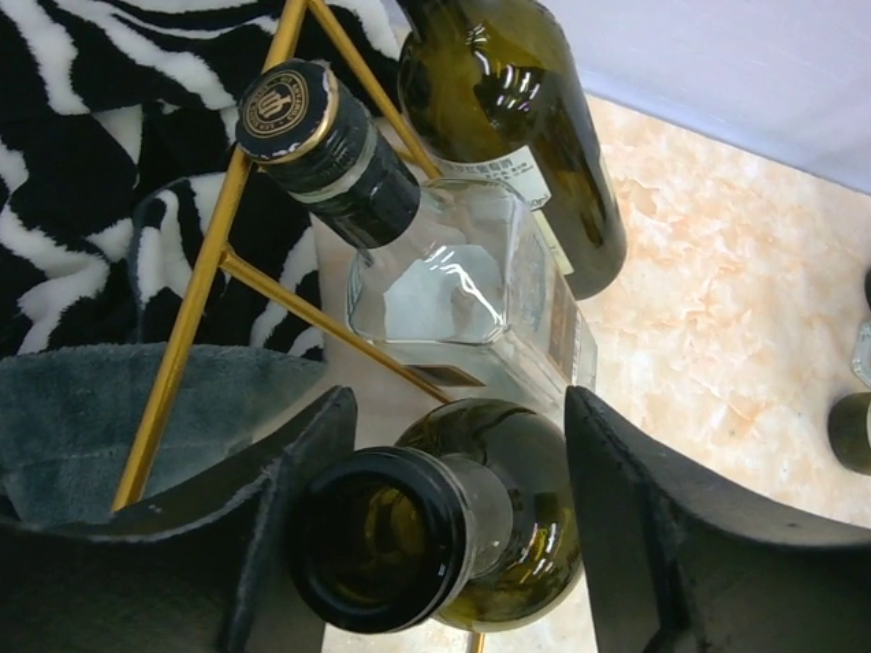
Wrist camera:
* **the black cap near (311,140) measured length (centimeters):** 5.5
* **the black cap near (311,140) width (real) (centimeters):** 2.8
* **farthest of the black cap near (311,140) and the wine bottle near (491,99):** wine bottle
